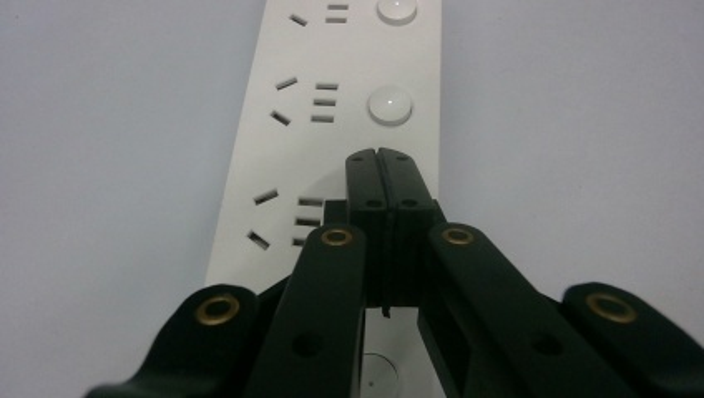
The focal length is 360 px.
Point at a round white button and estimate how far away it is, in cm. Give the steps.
Position in the image: (389, 100)
Edges: (369, 106), (410, 106)
Span in the image = 410 - 369 = 41 px
Real span ~ 1.4 cm
Distance from the camera = focal length * real span / span in the image = 360 * 1.4 / 41 = 12.3 cm
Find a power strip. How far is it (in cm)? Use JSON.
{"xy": [342, 97], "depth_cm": 12.8}
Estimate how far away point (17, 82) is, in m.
0.179
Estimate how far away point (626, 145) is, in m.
0.147
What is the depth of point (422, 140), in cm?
12.1
